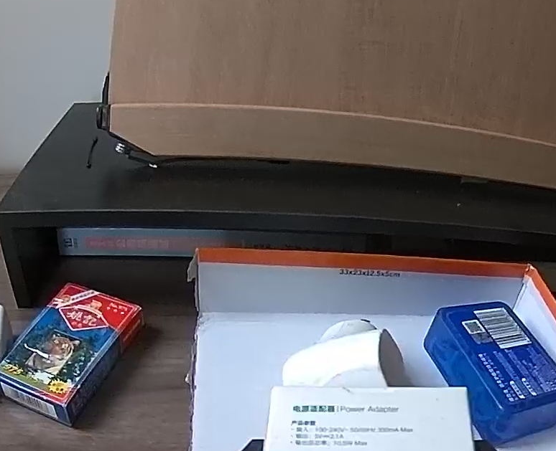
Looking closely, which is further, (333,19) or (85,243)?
(85,243)

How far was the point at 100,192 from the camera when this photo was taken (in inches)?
12.97

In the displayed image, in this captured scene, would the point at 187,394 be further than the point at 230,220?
No

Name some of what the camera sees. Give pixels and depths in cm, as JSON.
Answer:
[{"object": "black monitor riser", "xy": [301, 198], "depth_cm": 33.8}, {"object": "blue flat case", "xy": [499, 372], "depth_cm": 27.4}]

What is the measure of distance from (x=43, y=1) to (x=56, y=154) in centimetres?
18.3

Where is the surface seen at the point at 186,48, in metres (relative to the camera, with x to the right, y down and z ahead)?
(-0.064, -0.121, 0.348)

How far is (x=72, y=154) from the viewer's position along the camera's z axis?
1.224ft

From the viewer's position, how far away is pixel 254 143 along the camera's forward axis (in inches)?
14.08

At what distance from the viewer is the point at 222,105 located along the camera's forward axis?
35.4cm

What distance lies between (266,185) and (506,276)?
0.17 metres

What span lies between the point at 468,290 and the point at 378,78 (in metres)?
0.16

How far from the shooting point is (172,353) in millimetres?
319

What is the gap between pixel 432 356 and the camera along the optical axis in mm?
320

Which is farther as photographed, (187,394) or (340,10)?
(340,10)

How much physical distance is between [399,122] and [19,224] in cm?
25.8

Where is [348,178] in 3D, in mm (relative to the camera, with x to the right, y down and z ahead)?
(47, -32, 365)

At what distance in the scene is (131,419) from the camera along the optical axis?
27.4 cm

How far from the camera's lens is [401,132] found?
0.36 meters
